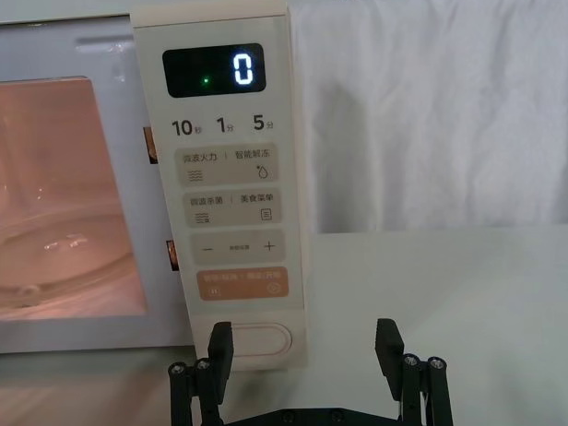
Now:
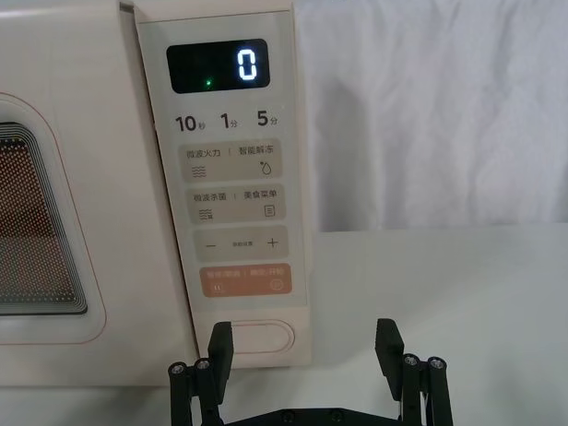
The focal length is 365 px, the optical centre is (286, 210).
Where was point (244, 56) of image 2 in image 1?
[240, 61]
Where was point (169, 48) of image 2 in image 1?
[165, 52]
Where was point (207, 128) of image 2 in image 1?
[203, 132]
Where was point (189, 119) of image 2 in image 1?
[185, 123]
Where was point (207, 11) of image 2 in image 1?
[203, 16]
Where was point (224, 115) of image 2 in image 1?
[220, 119]
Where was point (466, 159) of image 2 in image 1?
[464, 160]
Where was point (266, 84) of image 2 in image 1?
[263, 88]
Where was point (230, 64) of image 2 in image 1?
[227, 68]
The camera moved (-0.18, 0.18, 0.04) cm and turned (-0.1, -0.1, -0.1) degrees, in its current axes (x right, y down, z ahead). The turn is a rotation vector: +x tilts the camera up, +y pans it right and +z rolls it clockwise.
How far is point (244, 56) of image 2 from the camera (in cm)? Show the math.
Same point in image 1: (240, 61)
Lens distortion: small
Corrected for the turn = (240, 61) rotated by (0.1, 0.1, 0.1) degrees = (241, 60)
Shift in y = 60 − 56 = 4 px, too small to triangulate
Estimated depth ≈ 18.7 cm
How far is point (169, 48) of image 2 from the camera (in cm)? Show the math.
Same point in image 1: (165, 52)
Lens distortion: small
Corrected for the turn = (165, 52) rotated by (0.1, 0.1, 0.1) degrees = (166, 51)
Shift in x = 166 − 169 = -3 px, too small to triangulate
Estimated depth ≈ 18.5 cm
